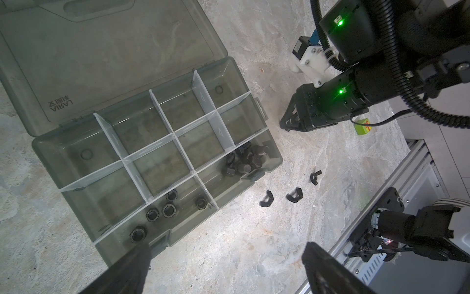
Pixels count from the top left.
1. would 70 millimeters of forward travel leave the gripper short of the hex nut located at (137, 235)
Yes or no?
yes
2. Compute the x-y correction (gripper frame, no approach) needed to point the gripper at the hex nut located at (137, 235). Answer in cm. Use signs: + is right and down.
-14.0, 13.1
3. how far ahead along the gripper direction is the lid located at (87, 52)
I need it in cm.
23.1
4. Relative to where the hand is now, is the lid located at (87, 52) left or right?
left
